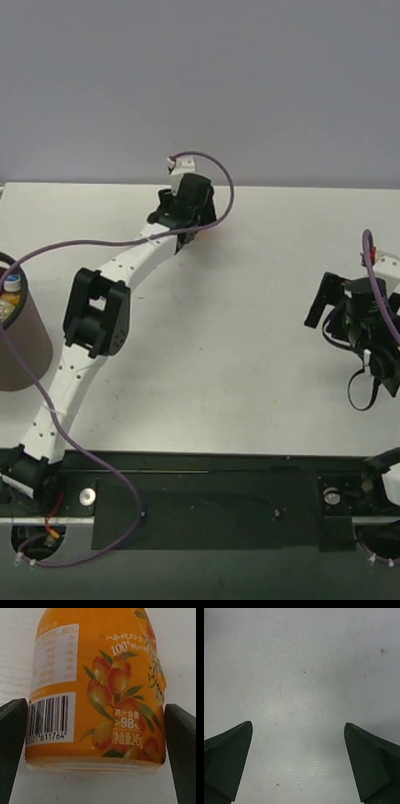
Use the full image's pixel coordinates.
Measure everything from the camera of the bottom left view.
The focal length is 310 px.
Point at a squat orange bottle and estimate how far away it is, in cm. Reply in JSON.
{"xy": [94, 678], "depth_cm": 12.2}
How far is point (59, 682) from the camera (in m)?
0.124
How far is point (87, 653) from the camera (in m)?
0.126
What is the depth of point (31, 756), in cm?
12.1
